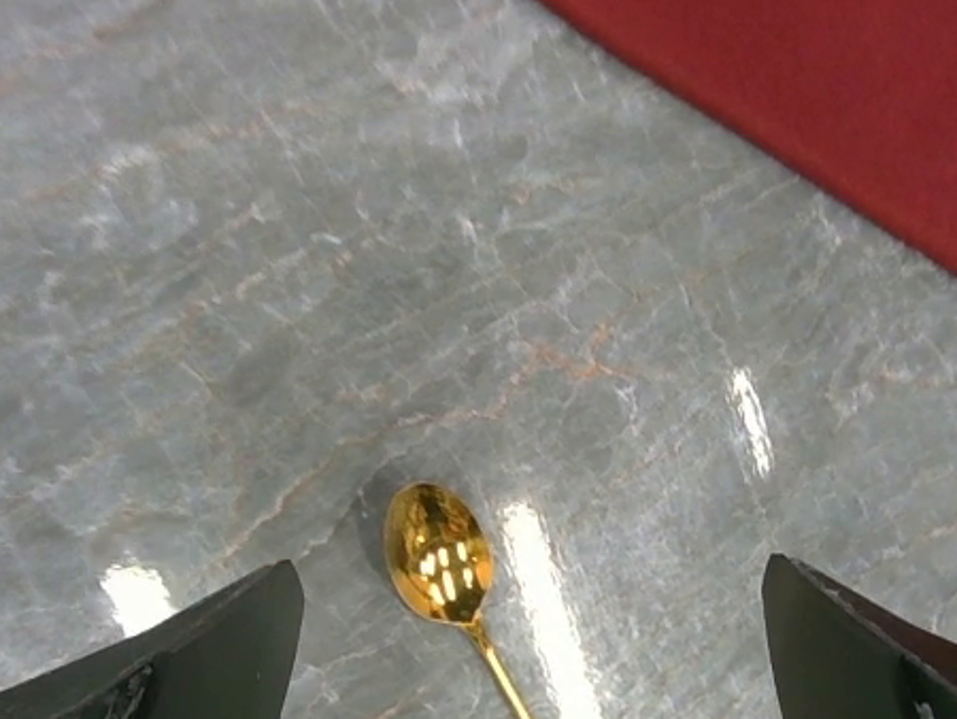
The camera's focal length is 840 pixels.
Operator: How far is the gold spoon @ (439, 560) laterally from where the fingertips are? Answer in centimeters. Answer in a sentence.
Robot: The horizontal offset in the image from the tool tip to the gold spoon is 3.7 centimetres to the left.
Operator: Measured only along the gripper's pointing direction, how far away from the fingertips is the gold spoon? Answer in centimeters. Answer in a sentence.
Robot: In the gripper's forward direction, the gap from the tips to the gold spoon measures 9.9 centimetres.
